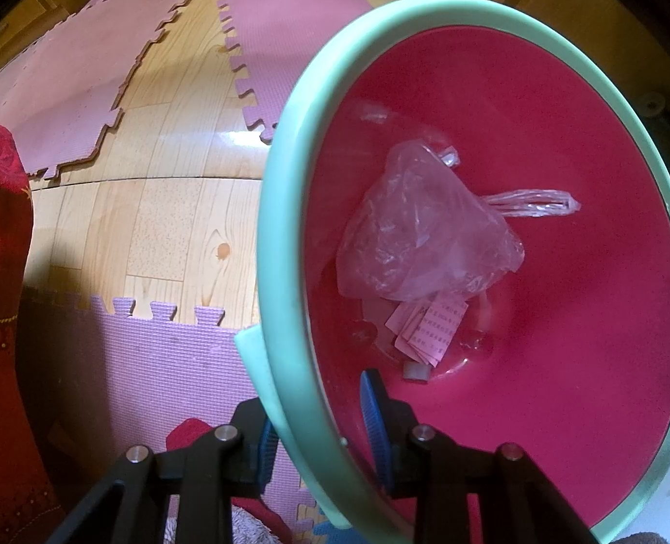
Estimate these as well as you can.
What depth would a depth sensor at the camera report for the point at <314, 392> in cm? Number only.
Answer:
6.8
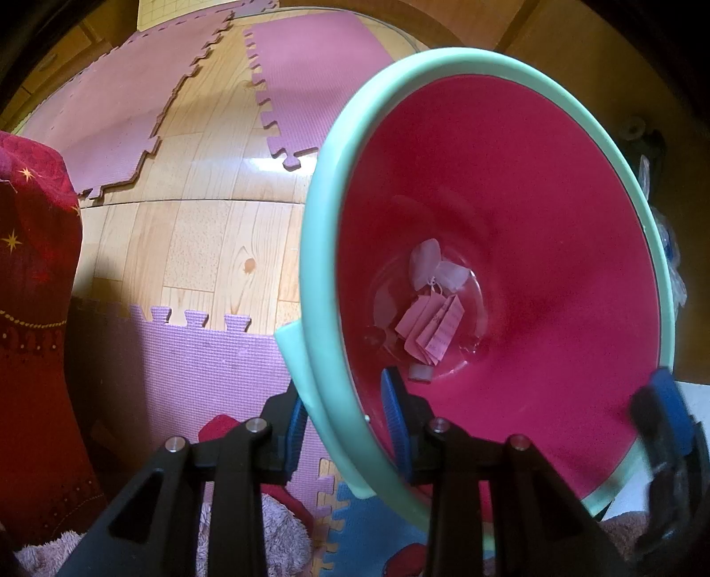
What depth would a depth sensor at the camera report for the point at <336, 106> in cm? Number only.
Answer:
34.2
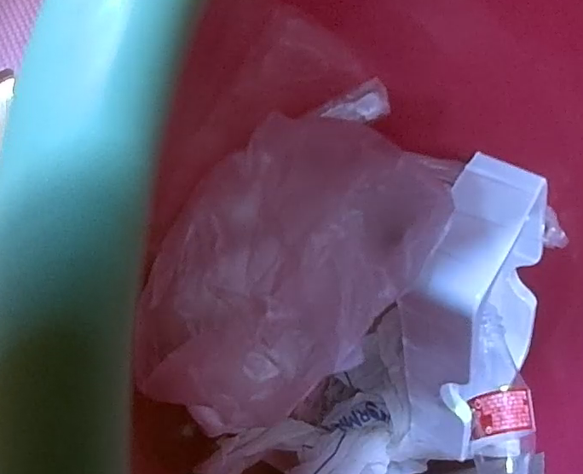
What depth would a depth sensor at the camera report for the point at <418, 441> in cm? Number only.
Answer:
23.1
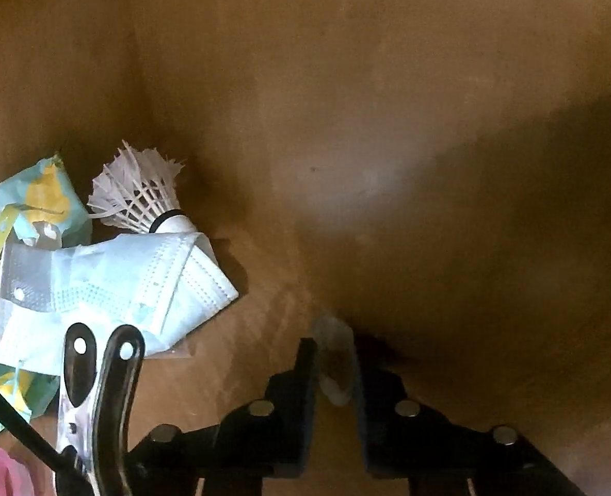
What depth would a depth sensor at the camera report for the point at <334, 312> in cm? Number only.
Answer:
14.9
